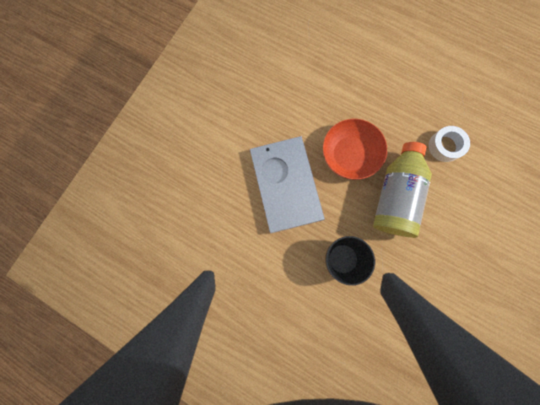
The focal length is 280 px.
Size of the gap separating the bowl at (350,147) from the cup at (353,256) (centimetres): 8.3 cm
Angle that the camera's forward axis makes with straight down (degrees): 10 deg
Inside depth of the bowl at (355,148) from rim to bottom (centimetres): 2.3 cm
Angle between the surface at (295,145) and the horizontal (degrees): 0 deg
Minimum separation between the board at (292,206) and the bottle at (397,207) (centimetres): 6.6 cm
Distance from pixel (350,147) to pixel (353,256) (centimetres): 16.3 cm
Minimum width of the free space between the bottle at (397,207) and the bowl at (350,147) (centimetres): 0.7 cm
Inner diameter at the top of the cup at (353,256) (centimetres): 5.8 cm
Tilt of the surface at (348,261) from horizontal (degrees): 0 deg
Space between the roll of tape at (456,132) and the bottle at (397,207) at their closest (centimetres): 2.4 cm
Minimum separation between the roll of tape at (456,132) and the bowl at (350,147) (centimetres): 7.2 cm
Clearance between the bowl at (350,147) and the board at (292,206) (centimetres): 2.3 cm
